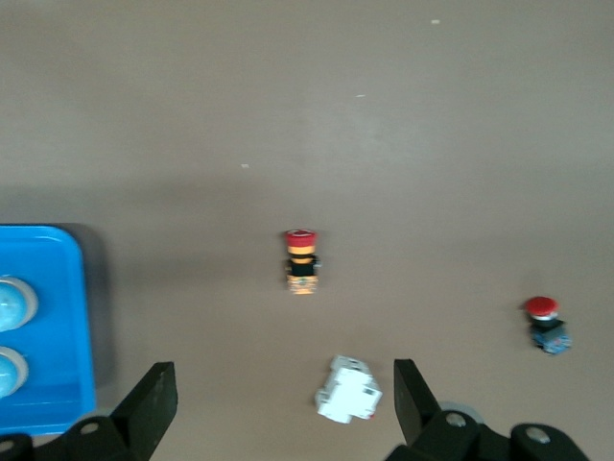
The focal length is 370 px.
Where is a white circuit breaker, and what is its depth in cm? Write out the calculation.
Pixel: (350, 394)
Opposite edges: (336, 421), (365, 363)
Apparent size = √((365 - 336)² + (421 - 363)²) = 65 px
Physical size ≈ 8.5 cm
Distance = focal length × physical size / apparent size = 370 × 8.5 / 65 = 48.4 cm
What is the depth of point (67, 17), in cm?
41.1
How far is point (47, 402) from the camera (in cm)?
47.9
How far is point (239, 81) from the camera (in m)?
0.441
